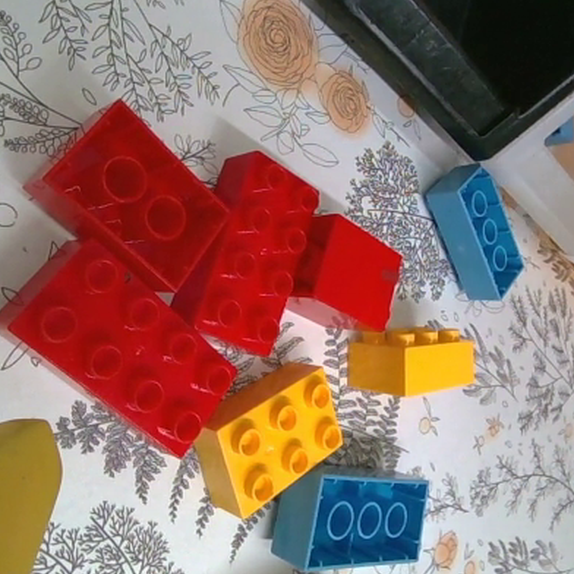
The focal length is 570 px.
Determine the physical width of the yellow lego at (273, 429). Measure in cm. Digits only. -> 3.4
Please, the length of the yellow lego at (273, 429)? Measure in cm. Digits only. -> 5.2
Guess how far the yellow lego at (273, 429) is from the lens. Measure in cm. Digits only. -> 19.0
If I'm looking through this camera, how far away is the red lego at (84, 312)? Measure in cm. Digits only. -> 15.0
